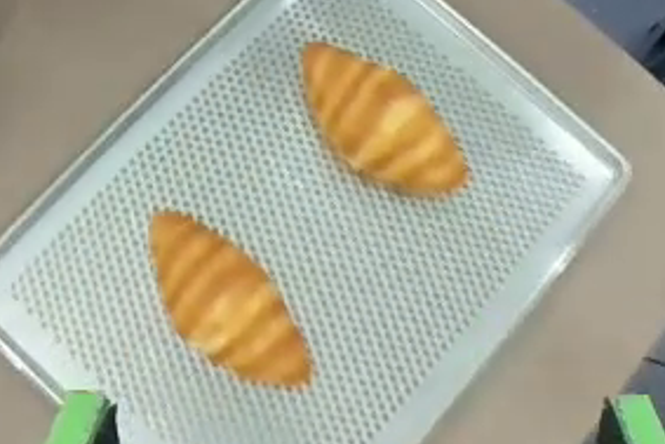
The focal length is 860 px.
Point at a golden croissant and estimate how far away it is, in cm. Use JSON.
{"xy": [226, 308], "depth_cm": 53.0}
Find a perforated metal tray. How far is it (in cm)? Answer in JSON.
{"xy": [402, 290], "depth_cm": 59.6}
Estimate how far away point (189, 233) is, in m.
0.553
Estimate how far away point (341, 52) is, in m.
0.604
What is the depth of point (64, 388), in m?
0.543
